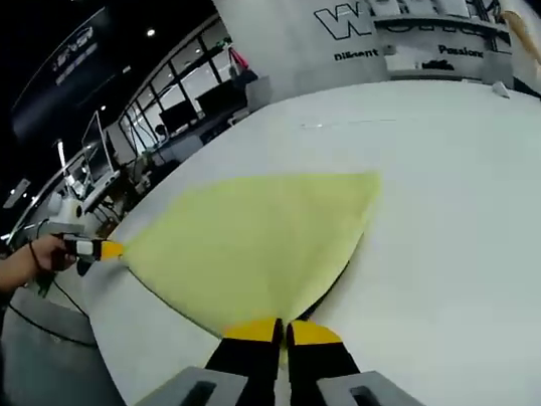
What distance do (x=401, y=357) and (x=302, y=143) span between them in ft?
1.221

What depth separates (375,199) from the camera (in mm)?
190

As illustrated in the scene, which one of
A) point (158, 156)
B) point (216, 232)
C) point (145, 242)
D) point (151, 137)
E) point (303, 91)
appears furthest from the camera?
point (151, 137)

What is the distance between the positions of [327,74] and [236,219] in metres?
1.117

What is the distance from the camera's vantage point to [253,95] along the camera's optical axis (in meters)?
2.185

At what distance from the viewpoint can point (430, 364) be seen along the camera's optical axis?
64 mm

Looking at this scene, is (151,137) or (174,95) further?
(151,137)

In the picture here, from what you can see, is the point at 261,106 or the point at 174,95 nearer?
the point at 261,106

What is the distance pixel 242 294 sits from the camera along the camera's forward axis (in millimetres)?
152

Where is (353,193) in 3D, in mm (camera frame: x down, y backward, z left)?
(-11, -207, -85)

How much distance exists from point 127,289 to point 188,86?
452.9cm

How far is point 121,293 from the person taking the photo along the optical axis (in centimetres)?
23.4

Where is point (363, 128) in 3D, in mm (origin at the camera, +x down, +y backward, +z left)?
(-143, -352, -170)

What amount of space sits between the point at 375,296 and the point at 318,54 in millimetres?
2717

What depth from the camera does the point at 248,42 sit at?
2.087 m

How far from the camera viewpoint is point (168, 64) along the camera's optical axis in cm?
344.4

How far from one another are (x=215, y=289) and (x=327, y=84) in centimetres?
119.3

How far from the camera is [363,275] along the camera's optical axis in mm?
133

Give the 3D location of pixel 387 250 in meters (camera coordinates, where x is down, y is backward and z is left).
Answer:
(0.035, -0.140, -0.088)

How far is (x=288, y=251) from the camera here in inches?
6.86

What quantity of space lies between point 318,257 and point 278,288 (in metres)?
0.038

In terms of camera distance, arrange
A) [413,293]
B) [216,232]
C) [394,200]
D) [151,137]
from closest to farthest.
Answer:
[413,293]
[394,200]
[216,232]
[151,137]

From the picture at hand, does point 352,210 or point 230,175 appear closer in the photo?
point 352,210
